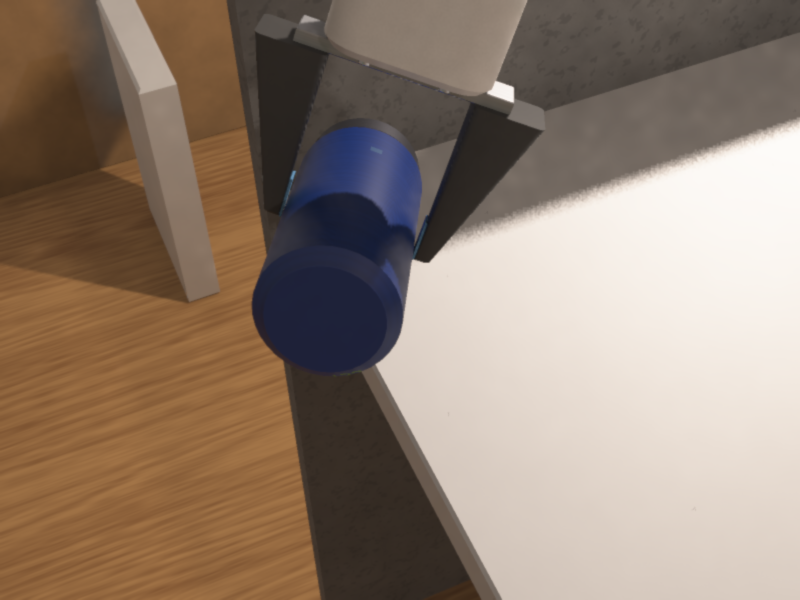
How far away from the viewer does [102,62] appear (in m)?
1.547

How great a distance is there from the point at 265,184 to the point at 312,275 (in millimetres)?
75

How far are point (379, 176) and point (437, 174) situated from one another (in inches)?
8.57

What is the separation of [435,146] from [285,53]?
28.5cm

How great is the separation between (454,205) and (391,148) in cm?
5.9

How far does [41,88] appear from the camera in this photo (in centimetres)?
153.6

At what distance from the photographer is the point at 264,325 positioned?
45.8 centimetres

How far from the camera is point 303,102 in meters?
0.476

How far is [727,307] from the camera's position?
64.5 centimetres

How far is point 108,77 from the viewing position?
1.567 meters

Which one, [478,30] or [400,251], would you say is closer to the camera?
[478,30]

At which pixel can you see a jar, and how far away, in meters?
[342, 252], 0.444 meters

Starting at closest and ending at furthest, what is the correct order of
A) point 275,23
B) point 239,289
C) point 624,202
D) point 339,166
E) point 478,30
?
1. point 478,30
2. point 275,23
3. point 339,166
4. point 624,202
5. point 239,289

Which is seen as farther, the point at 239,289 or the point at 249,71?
the point at 239,289

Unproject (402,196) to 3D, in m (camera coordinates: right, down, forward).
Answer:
(0.001, -0.046, 0.512)

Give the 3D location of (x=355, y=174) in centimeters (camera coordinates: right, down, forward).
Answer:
(-2.0, -5.5, 50.2)

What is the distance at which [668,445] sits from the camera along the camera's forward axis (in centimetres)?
58.6

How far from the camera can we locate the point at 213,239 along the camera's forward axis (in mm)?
1575
